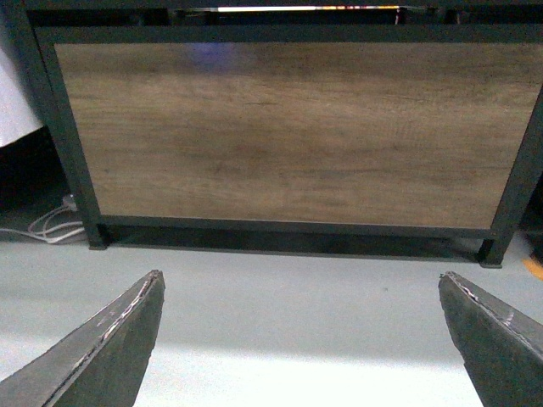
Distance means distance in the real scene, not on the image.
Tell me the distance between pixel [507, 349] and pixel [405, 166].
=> roughly 70.9 cm
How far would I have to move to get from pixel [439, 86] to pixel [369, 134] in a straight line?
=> Roughly 15.5 cm.
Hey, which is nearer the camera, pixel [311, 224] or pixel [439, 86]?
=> It's pixel [439, 86].
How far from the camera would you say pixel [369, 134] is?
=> Somewhere near 70.0 cm.
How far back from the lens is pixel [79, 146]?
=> It's roughly 76.7 cm from the lens.
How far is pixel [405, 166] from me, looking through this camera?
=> 73.1 cm.
